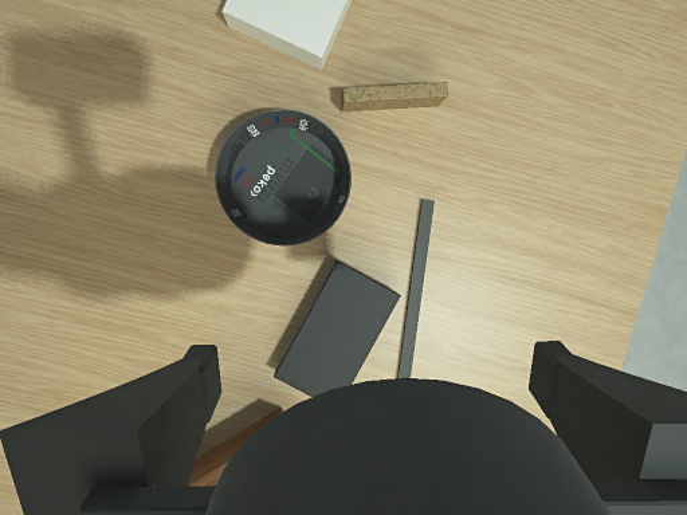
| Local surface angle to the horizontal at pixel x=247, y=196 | 0 degrees |
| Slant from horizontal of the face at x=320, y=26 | 0 degrees |
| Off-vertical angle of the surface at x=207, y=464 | 0 degrees |
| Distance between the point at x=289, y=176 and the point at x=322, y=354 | 13.0 centimeters |
